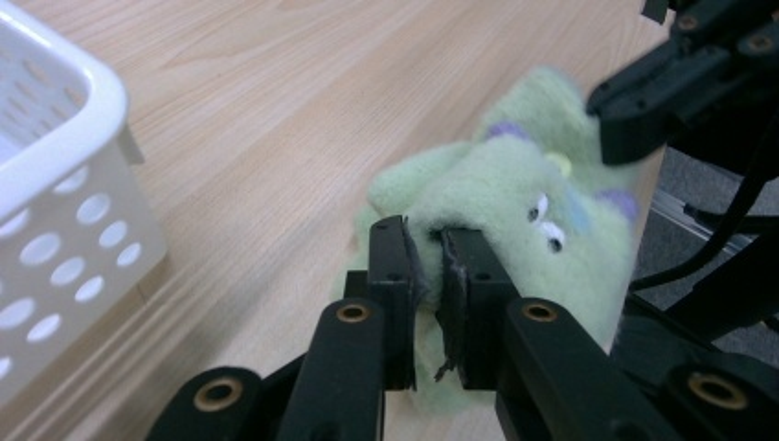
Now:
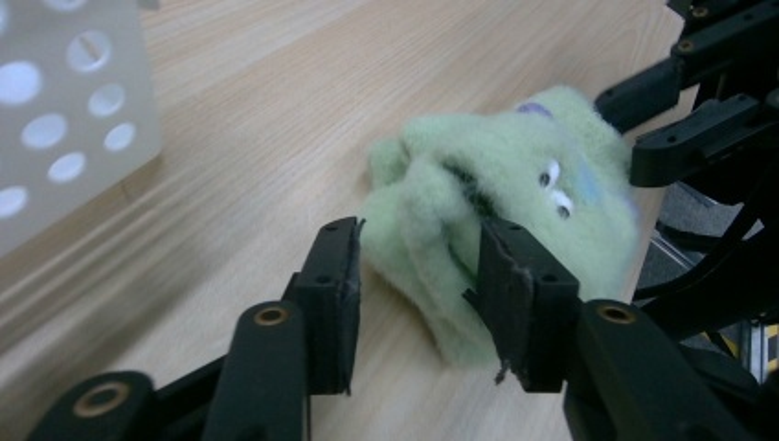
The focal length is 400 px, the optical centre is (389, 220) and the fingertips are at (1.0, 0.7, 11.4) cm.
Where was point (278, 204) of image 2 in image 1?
[271, 283]
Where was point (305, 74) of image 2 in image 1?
[288, 155]
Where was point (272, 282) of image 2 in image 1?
[270, 356]
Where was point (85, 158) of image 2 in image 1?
[103, 278]
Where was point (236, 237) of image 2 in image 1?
[236, 319]
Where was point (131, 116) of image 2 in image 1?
[135, 237]
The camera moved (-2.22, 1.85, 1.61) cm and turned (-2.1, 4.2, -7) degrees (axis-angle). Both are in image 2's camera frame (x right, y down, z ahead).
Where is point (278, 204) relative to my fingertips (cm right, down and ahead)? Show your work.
In image 1: (271, 283)
Lens distortion: small
With the camera's turn undone = (271, 283) rotated by (2.1, -4.2, 7) degrees = (233, 253)
Shift in y = 253 - 204 = 49 px
Pixels from centre = 253 - 220 = 33 px
Depth = (focal length · move down - pixels from centre · move ahead) / shift = (400 · 1.85 - 33 · 1.61) / 49 = (740 - 53.13) / 49 = 686.87 / 49 = 14.0 cm
Right of the camera = (x - centre x) · depth / focal length = (278 - 389) · 14.0 / 400 = -3.9 cm
Down from the camera = (y - centre y) · depth / focal length = (204 - 220) · 14.0 / 400 = -0.6 cm
Offset = (right, down, depth) - fingertips = (-3.9, -0.6, 14.0) - (1.0, 0.7, 11.4) = (-4.9, -1.3, 2.6) cm
Would closing now pinch that exact spot? no
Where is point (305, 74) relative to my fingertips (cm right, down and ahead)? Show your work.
In image 1: (288, 155)
Lens distortion: small
With the camera's turn undone = (288, 155) rotated by (2.1, -4.2, 7) degrees = (265, 124)
Shift in y = 124 - 74 = 50 px
Pixels from centre = 124 - 220 = -96 px
Depth = (focal length · move down - pixels from centre · move ahead) / shift = (400 · 1.85 - (-96) · 1.61) / 50 = (740 - (-154.56)) / 50 = 894.56 / 50 = 17.9 cm
Right of the camera = (x - centre x) · depth / focal length = (305 - 389) · 17.9 / 400 = -3.8 cm
Down from the camera = (y - centre y) · depth / focal length = (74 - 220) · 17.9 / 400 = -6.5 cm
Offset = (right, down, depth) - fingertips = (-3.8, -6.5, 17.9) - (1.0, 0.7, 11.4) = (-4.8, -7.2, 6.5) cm
Would closing now pinch that exact spot? no
